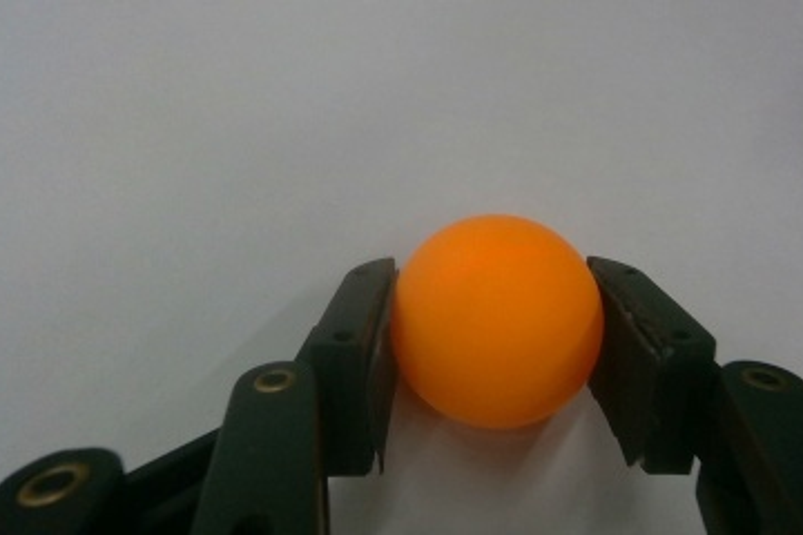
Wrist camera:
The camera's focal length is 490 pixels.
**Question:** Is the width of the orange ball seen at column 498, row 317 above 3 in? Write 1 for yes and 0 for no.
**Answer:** 0

